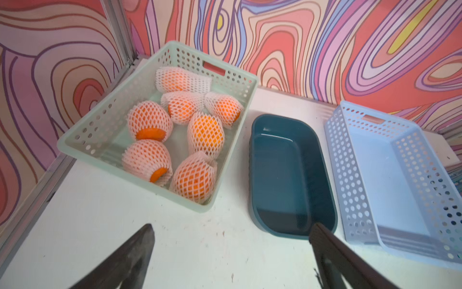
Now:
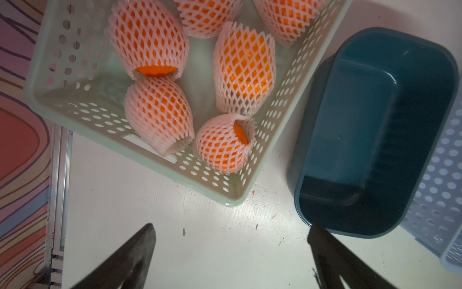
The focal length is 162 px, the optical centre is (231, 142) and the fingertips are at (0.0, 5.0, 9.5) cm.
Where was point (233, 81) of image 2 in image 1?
[200, 136]
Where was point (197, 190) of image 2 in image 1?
[175, 199]
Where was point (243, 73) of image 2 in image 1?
[205, 132]
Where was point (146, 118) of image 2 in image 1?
[141, 152]
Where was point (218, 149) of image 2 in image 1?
[191, 171]
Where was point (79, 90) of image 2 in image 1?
[88, 150]
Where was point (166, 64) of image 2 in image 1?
[159, 128]
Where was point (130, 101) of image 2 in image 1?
[131, 147]
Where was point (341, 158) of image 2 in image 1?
[284, 192]
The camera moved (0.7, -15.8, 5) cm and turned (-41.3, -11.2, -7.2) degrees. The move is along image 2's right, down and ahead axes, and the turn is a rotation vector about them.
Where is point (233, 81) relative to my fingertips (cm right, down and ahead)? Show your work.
In image 1: (200, 136)
Lens distortion: small
Without the rotation = (200, 136) rotated by (41.3, 11.2, 7.2) degrees = (239, -13)
Disparity in y = -13 − 81 = -94 px
Pixels from centre = -13 − 142 = -155 px
Depth = (focal length × move down − pixels from centre × move ahead) / disparity = (162 × (-15.8) − (-155) × 5) / (-94) = (-2559.6 − (-775)) / (-94) = -1784.6 / (-94) = 19.0 cm
Right of the camera ≈ 0.3 cm
Down from the camera ≈ -6.7 cm
From the fingertips = (right, down, depth) − fingertips = (0.3, -6.7, 19.0) − (0.0, 5.0, 9.5) = (0.3, -11.7, 9.5) cm
Is that point where the fingertips would close? no
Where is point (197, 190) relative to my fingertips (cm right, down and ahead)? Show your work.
In image 1: (175, 199)
Lens distortion: small
Without the rotation = (175, 199) rotated by (41.3, 11.2, 7.2) degrees = (210, 71)
Disparity in y = 71 − 190 = -119 px
Pixels from centre = 71 − 142 = -71 px
Depth = (focal length × move down − pixels from centre × move ahead) / disparity = (162 × (-15.8) − (-71) × 5) / (-119) = (-2559.6 − (-355)) / (-119) = -2204.6 / (-119) = 18.5 cm
Right of the camera ≈ -3.9 cm
Down from the camera ≈ 5.2 cm
From the fingertips = (right, down, depth) − fingertips = (-3.9, 5.2, 18.5) − (0.0, 5.0, 9.5) = (-3.9, 0.2, 9.0) cm
Is that point where the fingertips would close? no
